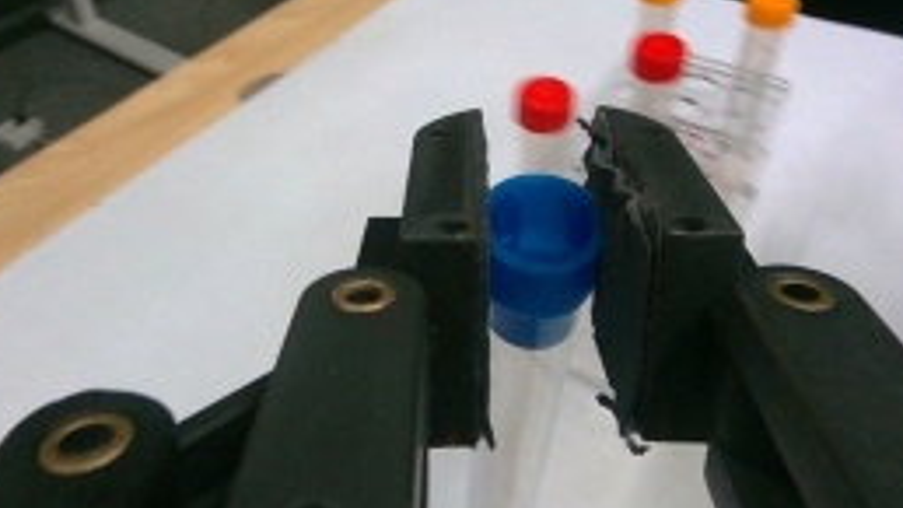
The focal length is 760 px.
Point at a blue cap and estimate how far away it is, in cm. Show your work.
Location: (544, 211)
Edges: (546, 176), (546, 345)
Size in pixels = 345 - 176 = 169 px
Actual size ≈ 2.1 cm
Depth = focal length × actual size / size in pixels = 760 × 2.1 / 169 = 9.4 cm
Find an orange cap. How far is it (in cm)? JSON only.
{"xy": [771, 5], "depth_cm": 32.9}
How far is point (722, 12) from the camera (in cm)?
56.2
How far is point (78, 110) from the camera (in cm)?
156.1
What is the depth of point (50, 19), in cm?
181.4
